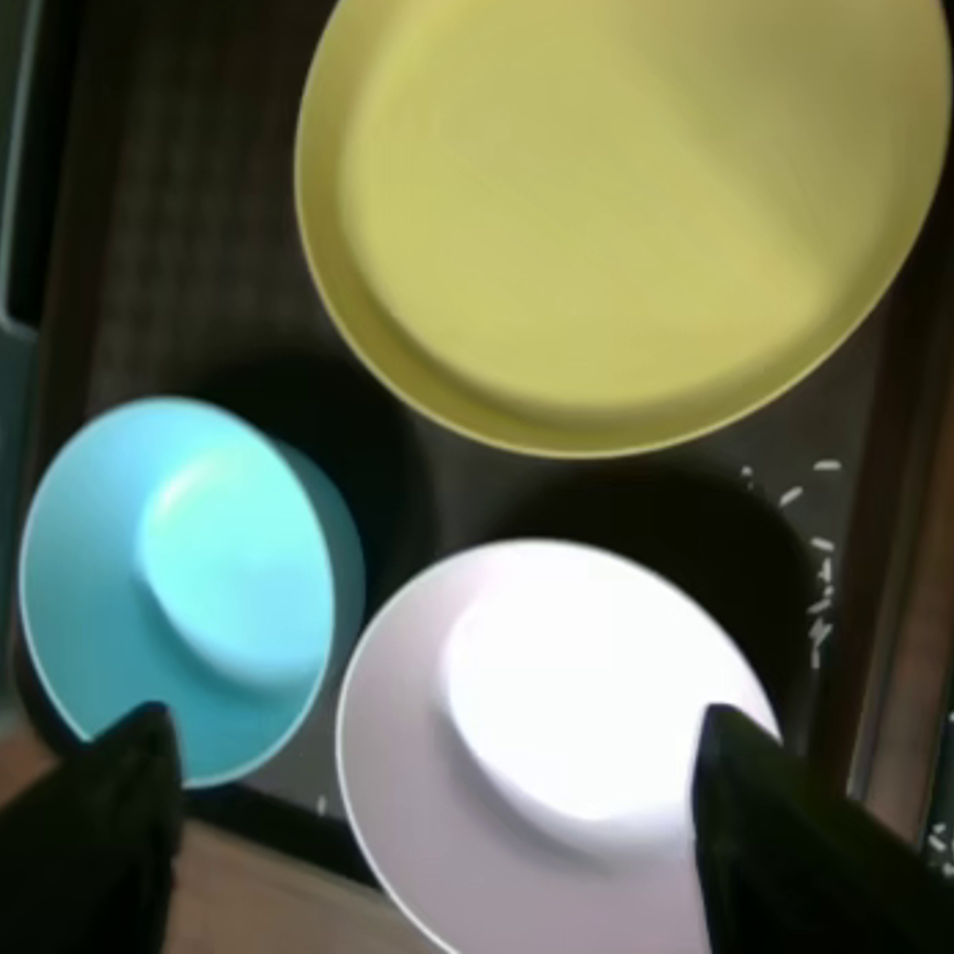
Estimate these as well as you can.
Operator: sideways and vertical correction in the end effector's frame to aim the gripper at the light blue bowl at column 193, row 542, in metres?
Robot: 0.087 m left and 0.094 m down.
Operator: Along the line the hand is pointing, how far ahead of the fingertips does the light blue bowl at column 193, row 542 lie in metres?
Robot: Roughly 0.212 m.
